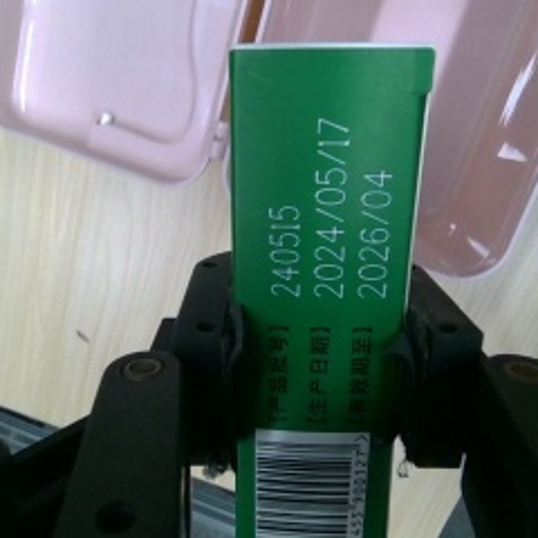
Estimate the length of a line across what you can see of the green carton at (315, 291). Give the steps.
True size ~ 3.0 cm
Opposite edges: (232, 291), (409, 291)
Apparent size = 409 - 232 = 177 px
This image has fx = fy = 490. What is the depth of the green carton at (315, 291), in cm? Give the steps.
Depth = focal length * true size / apparent size = 490 * 3.0 / 177 = 8.3 cm
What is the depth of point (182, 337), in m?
0.08
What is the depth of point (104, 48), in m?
0.29
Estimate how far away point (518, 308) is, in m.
0.39
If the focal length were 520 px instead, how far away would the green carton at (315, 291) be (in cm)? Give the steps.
Depth = focal length * true size / apparent size = 520 * 3.0 / 177 = 8.8 cm
